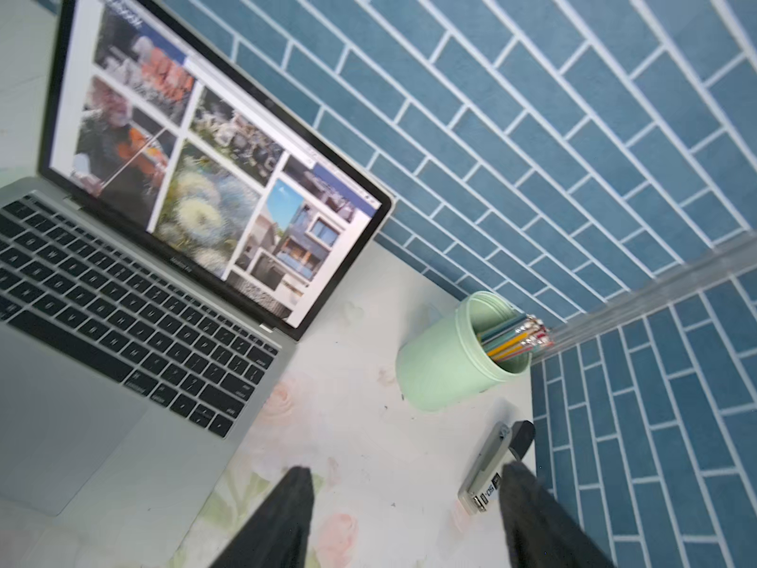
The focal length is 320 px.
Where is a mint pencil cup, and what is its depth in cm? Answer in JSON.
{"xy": [445, 368], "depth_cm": 39.7}
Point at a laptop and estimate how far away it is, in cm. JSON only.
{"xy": [139, 277], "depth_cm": 33.7}
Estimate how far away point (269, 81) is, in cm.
45.3
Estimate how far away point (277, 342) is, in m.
0.389
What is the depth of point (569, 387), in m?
0.625
